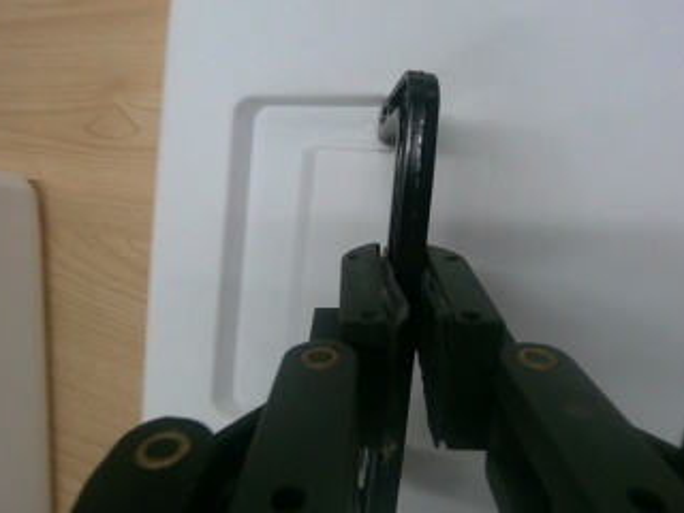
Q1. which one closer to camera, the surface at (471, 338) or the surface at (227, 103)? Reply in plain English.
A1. The surface at (471, 338) is closer to the camera.

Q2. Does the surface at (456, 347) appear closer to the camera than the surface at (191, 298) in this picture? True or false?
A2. true

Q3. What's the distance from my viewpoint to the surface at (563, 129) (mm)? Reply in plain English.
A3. Depth: 117 millimetres.

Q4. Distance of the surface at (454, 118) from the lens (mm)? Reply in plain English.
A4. About 128 millimetres.

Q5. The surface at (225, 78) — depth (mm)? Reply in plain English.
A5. Roughly 156 millimetres.

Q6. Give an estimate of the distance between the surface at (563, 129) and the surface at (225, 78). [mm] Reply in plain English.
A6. Roughly 107 millimetres.

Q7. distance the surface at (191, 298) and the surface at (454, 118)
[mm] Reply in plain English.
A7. Around 107 millimetres, point to point.

